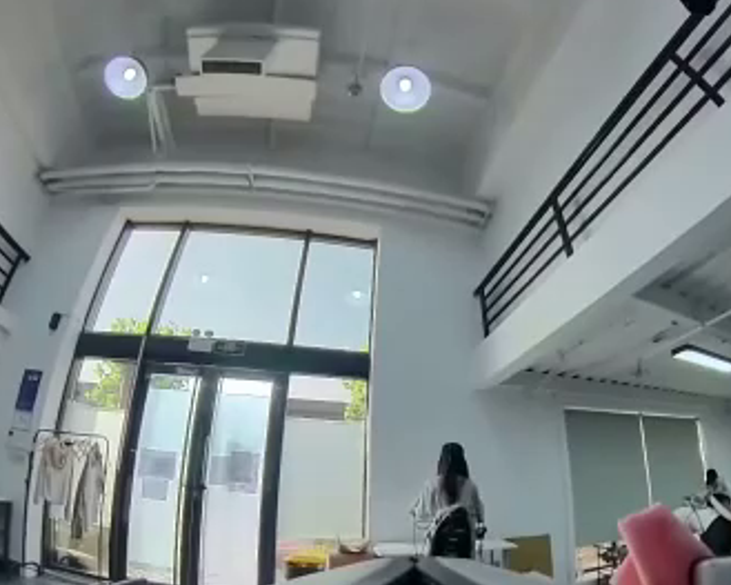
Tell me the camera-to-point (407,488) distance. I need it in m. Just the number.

2.67

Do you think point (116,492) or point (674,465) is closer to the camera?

point (116,492)

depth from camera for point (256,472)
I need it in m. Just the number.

2.84

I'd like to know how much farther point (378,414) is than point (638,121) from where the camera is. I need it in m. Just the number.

1.12

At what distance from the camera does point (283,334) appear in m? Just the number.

3.65

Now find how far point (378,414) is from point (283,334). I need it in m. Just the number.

1.37

